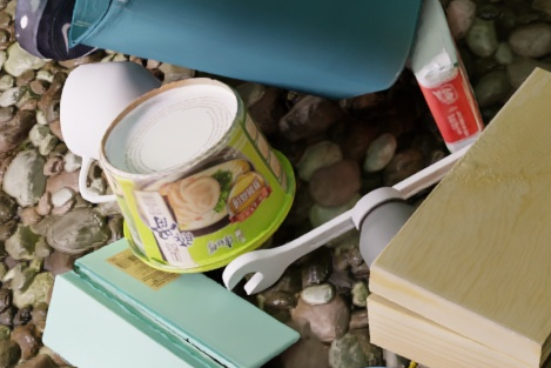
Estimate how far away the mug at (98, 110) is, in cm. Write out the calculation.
Edges: (138, 63), (85, 200)
Physical size parallel to the image plane: about 12.5 cm
Size in pixels = sqrt((138 - 85)^2 + (200 - 63)^2) = 147 px
Focal length: about 1080 px
Depth = focal length * physical size / size in pixels = 1080 * 12.5 / 147 = 91.8 cm
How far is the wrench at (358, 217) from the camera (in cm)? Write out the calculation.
Edges: (221, 276), (465, 154)
Physical size parallel to the image plane: about 21.7 cm
Size in pixels = sqrt((465 - 221)^2 + (276 - 154)^2) = 273 px
Depth = focal length * physical size / size in pixels = 1080 * 21.7 / 273 = 85.8 cm
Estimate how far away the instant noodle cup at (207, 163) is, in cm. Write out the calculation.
Edges: (151, 91), (237, 257)
Physical size parallel to the image plane: about 14.8 cm
Size in pixels = sqrt((237 - 151)^2 + (257 - 91)^2) = 187 px
Depth = focal length * physical size / size in pixels = 1080 * 14.8 / 187 = 85.5 cm
